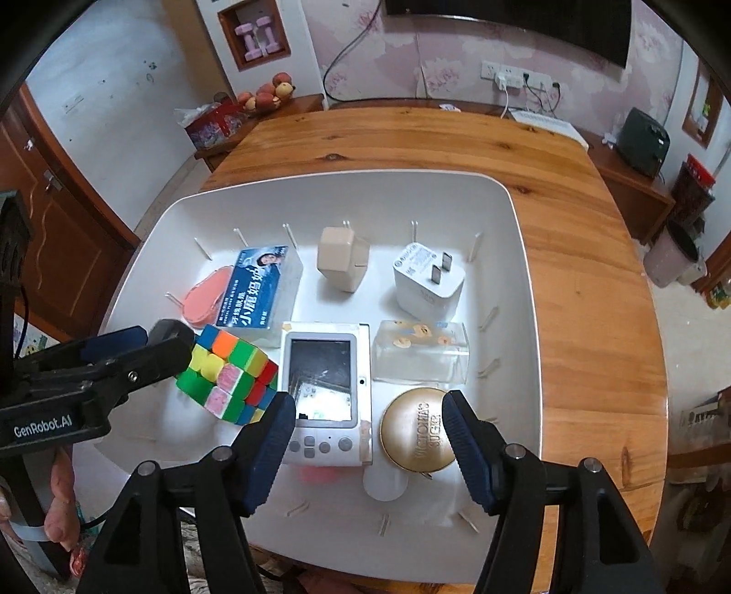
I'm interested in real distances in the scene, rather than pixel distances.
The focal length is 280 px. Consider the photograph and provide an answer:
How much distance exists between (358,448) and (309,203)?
19.8 cm

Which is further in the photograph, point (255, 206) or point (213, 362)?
point (255, 206)

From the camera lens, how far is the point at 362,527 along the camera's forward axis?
14.5cm

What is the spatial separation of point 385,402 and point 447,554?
0.114 m

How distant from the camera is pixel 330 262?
19.4cm

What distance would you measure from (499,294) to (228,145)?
114.6 centimetres

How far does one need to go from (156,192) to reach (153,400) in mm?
2280

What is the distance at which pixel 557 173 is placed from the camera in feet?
0.953

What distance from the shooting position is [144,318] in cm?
20.4

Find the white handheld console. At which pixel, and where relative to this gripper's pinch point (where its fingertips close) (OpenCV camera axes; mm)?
[327, 389], offset (-25, 0, 26)

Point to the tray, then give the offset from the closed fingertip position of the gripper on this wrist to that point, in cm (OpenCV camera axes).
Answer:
(516,238), offset (8.8, -8.8, 1.9)

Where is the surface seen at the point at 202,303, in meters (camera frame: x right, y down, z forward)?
(-0.156, -0.019, 0.230)

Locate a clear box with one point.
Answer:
[421, 350]

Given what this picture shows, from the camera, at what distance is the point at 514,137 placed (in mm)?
334

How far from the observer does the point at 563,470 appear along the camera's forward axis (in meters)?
0.065

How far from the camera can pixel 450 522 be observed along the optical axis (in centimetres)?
15.1

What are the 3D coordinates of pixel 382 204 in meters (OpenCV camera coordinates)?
(0.010, -0.101, 0.223)

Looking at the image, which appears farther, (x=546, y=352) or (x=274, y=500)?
(x=546, y=352)

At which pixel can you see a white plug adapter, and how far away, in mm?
[427, 281], 176 mm

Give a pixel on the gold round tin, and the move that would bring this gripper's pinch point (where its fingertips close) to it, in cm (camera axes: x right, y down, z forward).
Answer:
[418, 430], offset (2.6, 2.3, 1.8)

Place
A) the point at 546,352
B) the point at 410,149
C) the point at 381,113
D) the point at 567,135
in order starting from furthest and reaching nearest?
the point at 567,135, the point at 381,113, the point at 410,149, the point at 546,352

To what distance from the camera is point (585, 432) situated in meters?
0.161
